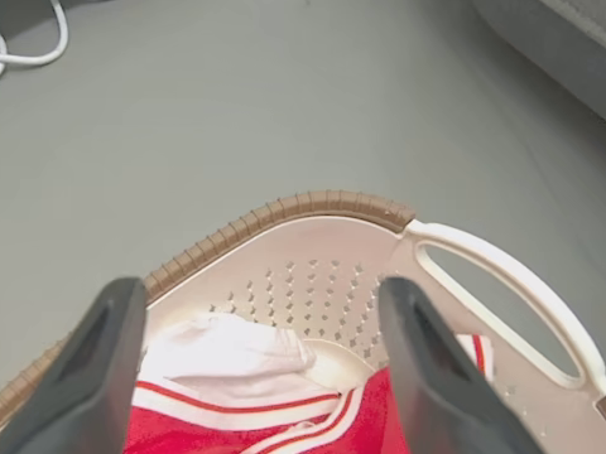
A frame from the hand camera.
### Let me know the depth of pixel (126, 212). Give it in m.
0.488 m.

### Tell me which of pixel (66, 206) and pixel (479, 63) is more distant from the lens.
Pixel (479, 63).

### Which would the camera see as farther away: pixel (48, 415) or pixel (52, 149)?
Pixel (52, 149).

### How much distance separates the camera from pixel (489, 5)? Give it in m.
0.521 m.

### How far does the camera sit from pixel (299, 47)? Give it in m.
0.589 m.

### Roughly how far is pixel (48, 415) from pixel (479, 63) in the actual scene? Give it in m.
0.574 m.

